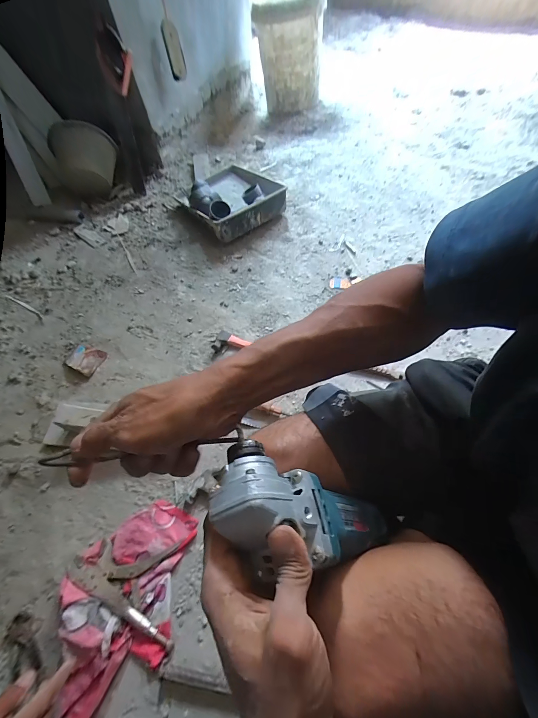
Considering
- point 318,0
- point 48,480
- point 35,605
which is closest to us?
point 35,605

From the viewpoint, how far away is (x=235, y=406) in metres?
0.22

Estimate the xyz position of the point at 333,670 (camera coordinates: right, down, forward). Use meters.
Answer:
(0.040, 0.196, 0.183)

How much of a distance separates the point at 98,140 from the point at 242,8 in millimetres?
931

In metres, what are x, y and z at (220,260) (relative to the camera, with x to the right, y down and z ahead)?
(-0.152, -0.307, 0.908)

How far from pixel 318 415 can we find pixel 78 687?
1.883 feet

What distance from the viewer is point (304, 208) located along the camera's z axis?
99.6 centimetres

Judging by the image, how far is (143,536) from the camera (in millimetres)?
531

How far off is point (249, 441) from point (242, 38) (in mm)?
1958

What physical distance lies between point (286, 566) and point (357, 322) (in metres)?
0.18

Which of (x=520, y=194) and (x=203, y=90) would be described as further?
(x=203, y=90)

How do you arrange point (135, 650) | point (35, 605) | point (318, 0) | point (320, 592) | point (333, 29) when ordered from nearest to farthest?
1. point (320, 592)
2. point (135, 650)
3. point (35, 605)
4. point (318, 0)
5. point (333, 29)

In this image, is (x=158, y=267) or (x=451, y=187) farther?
(x=451, y=187)

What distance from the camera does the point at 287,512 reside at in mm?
188

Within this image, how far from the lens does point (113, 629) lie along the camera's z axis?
0.47 m

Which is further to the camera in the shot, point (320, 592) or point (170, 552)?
point (170, 552)

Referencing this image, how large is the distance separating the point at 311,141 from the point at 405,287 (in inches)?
51.19

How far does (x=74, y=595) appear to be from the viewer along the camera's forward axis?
48.7cm

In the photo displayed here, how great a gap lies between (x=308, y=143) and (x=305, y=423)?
4.380 ft

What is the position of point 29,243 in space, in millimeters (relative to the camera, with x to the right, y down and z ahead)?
(-832, -401, 1015)

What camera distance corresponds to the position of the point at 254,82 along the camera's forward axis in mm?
1553

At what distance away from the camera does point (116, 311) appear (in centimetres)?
83.7

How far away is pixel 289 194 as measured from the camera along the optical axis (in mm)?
1039
